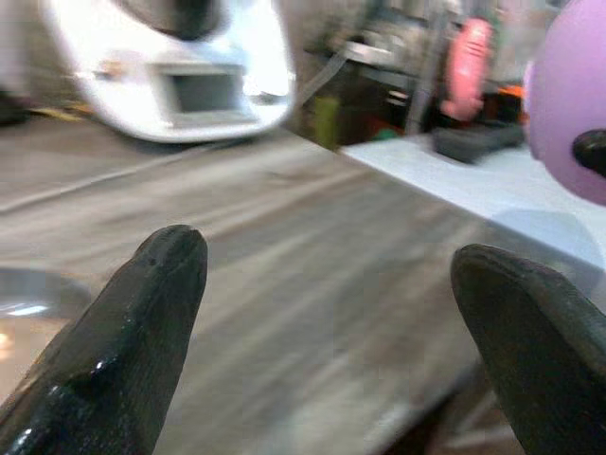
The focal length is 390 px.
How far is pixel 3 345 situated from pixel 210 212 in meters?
0.189

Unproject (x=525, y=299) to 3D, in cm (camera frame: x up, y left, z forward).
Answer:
(-1.3, -4.2, 7.3)

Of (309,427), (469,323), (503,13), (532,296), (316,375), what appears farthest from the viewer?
(503,13)

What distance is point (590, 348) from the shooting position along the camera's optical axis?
2.37 inches

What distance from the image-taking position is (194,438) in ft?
0.574

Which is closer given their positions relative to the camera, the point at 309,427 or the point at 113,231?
the point at 309,427

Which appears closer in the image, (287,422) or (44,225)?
(287,422)

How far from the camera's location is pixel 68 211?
337mm

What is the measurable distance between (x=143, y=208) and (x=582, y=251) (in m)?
0.417

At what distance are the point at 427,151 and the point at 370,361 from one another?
0.456 meters

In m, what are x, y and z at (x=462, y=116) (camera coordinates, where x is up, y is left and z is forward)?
(0.189, -0.263, 0.649)

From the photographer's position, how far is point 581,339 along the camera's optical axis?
0.062 m

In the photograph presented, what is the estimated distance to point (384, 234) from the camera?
35.3 cm

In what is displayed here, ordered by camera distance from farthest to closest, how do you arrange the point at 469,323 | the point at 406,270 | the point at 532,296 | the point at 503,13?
1. the point at 503,13
2. the point at 406,270
3. the point at 469,323
4. the point at 532,296

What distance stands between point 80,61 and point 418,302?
1.422ft

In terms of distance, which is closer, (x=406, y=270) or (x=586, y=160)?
(x=586, y=160)

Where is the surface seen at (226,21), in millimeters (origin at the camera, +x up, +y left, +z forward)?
(289, 111, 535)

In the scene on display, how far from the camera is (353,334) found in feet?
0.789

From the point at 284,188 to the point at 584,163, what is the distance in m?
0.278

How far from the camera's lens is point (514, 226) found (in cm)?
40.3

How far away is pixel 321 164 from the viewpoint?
49.3 cm

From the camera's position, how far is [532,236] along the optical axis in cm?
38.7

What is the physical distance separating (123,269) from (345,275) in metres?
0.228
